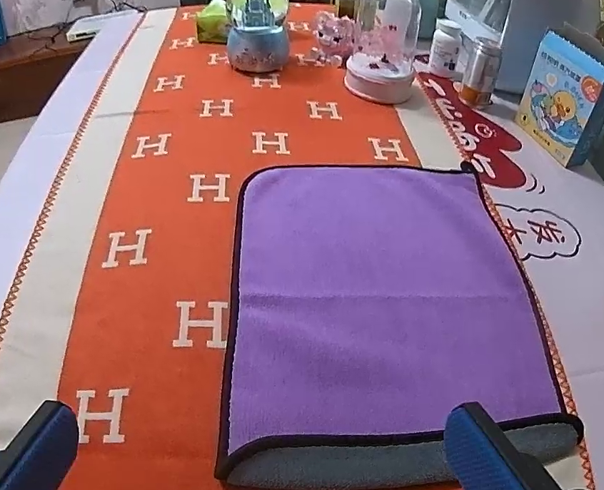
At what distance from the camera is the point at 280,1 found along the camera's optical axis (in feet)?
2.018

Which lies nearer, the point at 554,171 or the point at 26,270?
the point at 26,270

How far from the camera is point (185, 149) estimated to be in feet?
1.713

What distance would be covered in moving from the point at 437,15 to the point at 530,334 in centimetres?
72.0

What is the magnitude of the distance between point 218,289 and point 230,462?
0.165 meters

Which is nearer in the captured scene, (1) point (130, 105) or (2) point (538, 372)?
(2) point (538, 372)

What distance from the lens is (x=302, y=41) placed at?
776 millimetres

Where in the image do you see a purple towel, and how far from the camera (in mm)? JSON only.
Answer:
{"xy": [374, 298], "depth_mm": 387}

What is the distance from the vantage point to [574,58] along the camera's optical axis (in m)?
0.499

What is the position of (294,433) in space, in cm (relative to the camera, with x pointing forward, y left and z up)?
(29.8, 0.4, -13.6)

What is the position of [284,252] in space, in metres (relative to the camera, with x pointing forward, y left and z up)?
(0.413, 0.016, -0.007)

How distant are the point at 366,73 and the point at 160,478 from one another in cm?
57.2

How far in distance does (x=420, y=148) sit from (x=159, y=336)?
403 millimetres

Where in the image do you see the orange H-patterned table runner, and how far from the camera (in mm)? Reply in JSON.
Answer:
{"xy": [146, 255], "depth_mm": 406}

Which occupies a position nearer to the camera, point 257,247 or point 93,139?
point 257,247

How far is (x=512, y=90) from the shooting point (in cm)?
70.3

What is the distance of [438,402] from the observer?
1.059ft

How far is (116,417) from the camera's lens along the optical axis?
0.296 m

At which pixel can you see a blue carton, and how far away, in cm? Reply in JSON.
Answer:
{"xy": [570, 105], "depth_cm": 53.5}

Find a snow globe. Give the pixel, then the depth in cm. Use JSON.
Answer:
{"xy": [258, 38], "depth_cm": 62.6}

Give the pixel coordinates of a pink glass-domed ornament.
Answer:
(379, 66)

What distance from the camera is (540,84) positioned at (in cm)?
57.2
